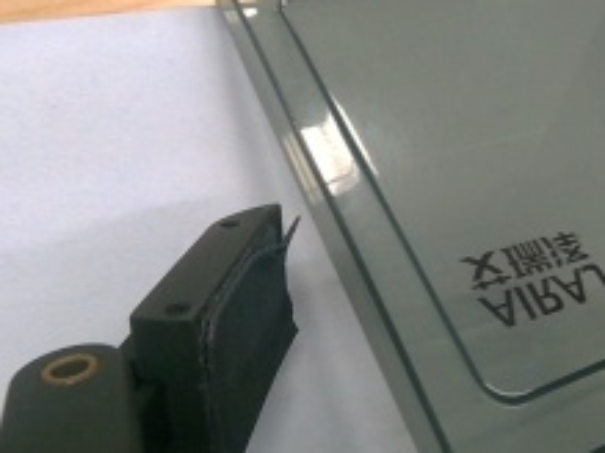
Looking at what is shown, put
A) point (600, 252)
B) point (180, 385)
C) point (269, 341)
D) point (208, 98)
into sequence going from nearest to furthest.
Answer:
point (180, 385)
point (269, 341)
point (600, 252)
point (208, 98)

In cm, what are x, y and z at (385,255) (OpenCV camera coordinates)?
(1.5, 0.5, 10.3)

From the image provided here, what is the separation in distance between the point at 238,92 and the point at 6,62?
0.04 m

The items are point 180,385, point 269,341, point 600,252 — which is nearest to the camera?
point 180,385

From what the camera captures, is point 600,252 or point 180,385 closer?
point 180,385

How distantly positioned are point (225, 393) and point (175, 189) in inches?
2.43

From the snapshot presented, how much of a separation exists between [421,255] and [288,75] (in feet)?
0.16

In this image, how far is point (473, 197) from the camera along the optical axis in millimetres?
115

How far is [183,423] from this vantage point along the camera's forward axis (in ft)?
0.21

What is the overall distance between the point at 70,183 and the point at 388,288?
0.06m

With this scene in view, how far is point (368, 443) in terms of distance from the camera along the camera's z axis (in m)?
0.10

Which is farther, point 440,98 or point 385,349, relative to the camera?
point 440,98

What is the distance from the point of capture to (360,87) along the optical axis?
128mm

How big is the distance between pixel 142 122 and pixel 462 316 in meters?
0.07

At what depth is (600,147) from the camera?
132 millimetres

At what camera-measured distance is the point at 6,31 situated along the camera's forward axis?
13.5cm

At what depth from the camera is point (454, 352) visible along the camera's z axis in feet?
0.31

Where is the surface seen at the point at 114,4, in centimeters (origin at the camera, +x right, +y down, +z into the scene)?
(-4.8, -5.8, 16.9)

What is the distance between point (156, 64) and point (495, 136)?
0.07 meters

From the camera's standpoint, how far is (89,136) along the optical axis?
12.6cm

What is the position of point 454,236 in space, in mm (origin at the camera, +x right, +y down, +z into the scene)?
(28, 2, 108)

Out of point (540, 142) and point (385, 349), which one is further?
point (540, 142)

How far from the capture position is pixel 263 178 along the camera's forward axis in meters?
0.13
